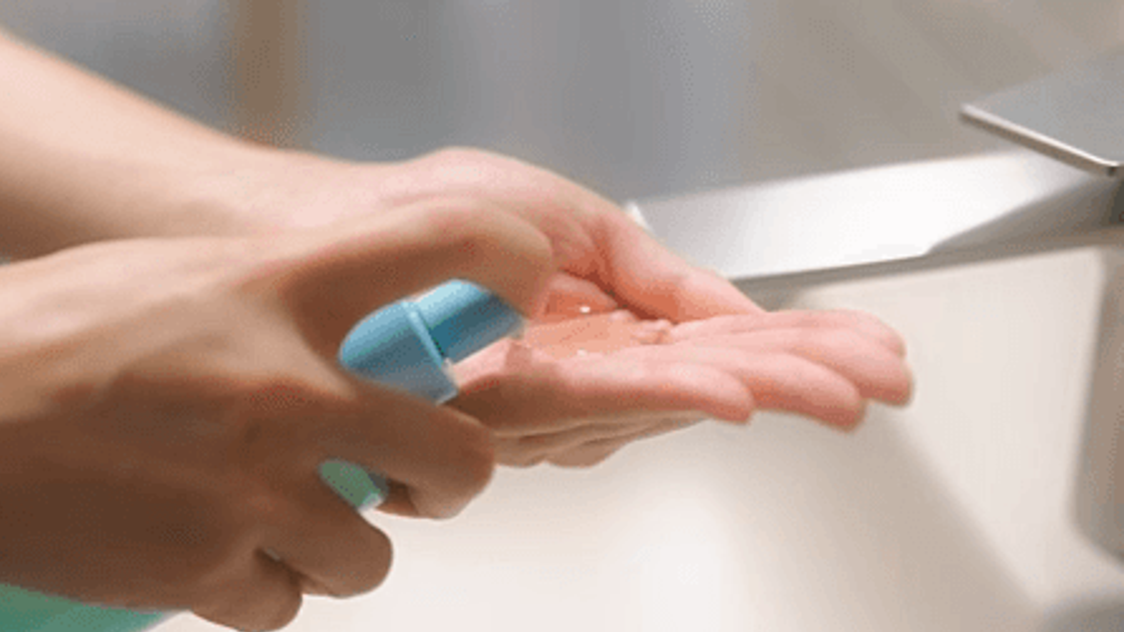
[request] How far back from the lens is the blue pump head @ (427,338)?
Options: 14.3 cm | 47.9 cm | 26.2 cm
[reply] 47.9 cm
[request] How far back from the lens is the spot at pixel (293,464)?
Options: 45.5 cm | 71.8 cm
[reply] 45.5 cm
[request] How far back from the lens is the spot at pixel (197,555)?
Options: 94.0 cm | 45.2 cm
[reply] 45.2 cm
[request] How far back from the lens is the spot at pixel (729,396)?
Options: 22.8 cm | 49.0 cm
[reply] 49.0 cm
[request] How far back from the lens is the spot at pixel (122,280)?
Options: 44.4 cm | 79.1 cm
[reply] 44.4 cm
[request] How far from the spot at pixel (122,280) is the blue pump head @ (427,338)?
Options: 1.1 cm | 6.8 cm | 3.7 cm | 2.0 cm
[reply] 6.8 cm
